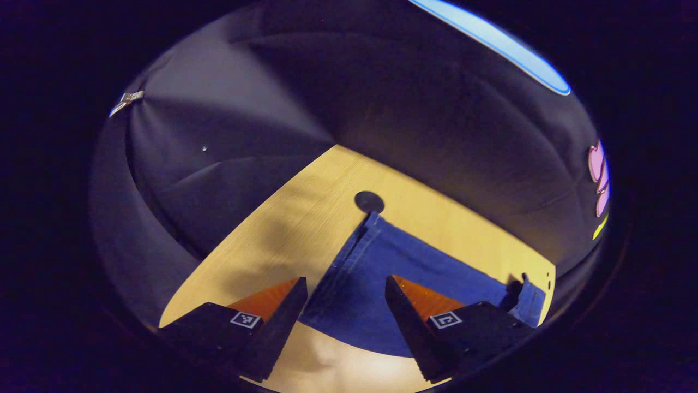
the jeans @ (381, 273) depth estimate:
218 millimeters
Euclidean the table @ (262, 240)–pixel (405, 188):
294 millimeters
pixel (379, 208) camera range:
303 millimeters
